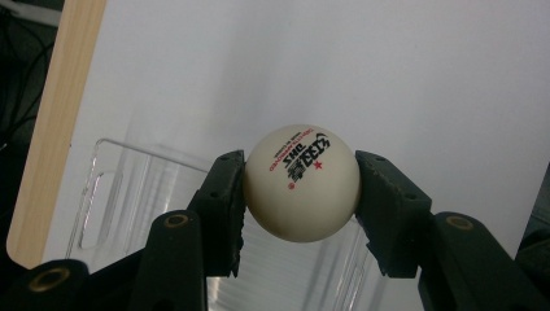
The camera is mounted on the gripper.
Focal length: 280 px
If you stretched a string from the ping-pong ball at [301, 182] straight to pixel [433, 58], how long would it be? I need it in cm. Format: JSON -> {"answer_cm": 25.7}
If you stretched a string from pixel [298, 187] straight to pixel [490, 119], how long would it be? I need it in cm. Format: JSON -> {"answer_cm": 26.3}
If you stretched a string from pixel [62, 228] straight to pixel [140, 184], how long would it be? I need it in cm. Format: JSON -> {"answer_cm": 14.1}
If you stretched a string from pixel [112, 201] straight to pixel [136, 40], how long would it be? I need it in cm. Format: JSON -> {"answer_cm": 20.4}
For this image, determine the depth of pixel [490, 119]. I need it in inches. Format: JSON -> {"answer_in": 10.0}
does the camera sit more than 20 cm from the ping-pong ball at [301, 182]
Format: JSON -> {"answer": false}
